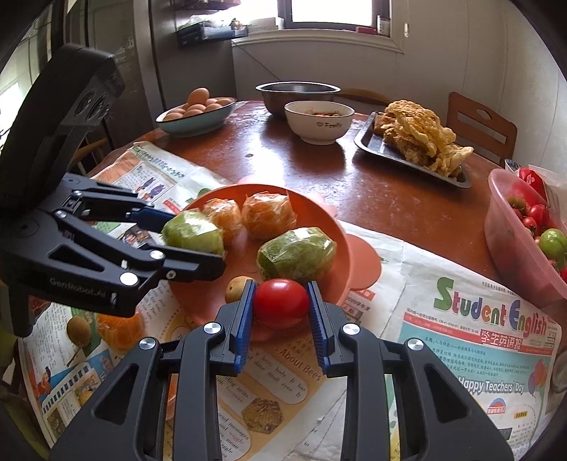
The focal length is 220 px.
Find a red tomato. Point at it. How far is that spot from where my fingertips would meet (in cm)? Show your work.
Where the fingertips would meet: at (282, 294), depth ≈ 12.9 cm
Red tomato: at (282, 298), depth ≈ 10.3 cm
Ahead = object depth - fingertip depth = 10.3 - 12.9 = -2.6 cm
Right of the fingertips ≈ 0.0 cm
Down from the fingertips ≈ -0.5 cm
Straight-line distance = sqrt(ahead^2 + right^2 + down^2) = sqrt((-2.6)^2 + 0.0^2 + (-0.5)^2) = 2.6 cm
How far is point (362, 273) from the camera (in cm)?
13.7
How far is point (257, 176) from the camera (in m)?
0.270
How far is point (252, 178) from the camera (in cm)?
26.7
